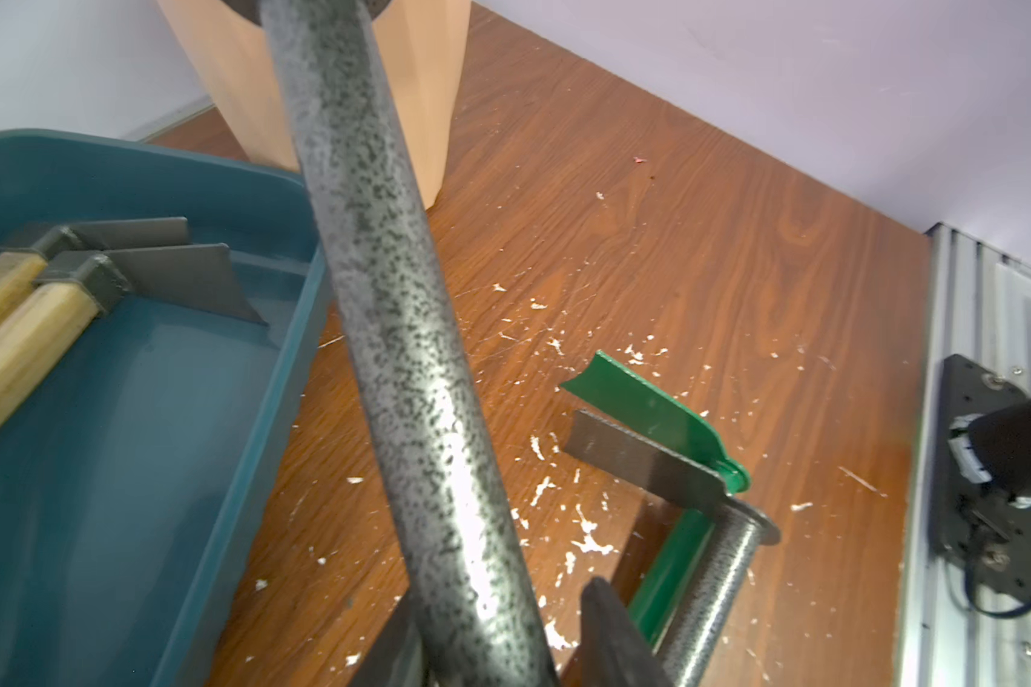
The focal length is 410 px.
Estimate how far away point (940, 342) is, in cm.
39.0
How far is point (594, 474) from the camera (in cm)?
28.4
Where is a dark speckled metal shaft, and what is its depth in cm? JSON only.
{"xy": [476, 613], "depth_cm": 6.8}
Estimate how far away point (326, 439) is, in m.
0.270
